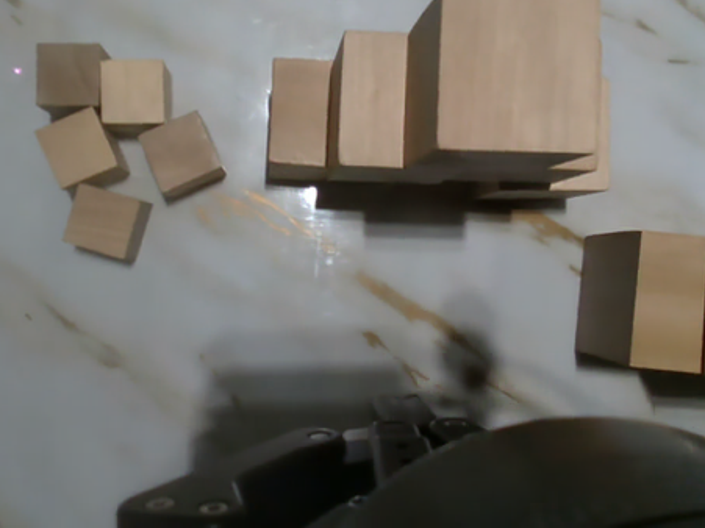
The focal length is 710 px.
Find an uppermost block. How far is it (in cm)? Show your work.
Position in the image: (67, 60)
Edge pixels: (72, 44), (72, 111)
Apparent size = 111 − 44 = 67 px
Real size ≈ 3.1 cm
Distance = focal length × real size ÷ apparent size = 710 × 3.1 ÷ 67 = 32.9 cm
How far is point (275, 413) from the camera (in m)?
0.356
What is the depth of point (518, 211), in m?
0.359
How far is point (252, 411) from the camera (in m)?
0.356
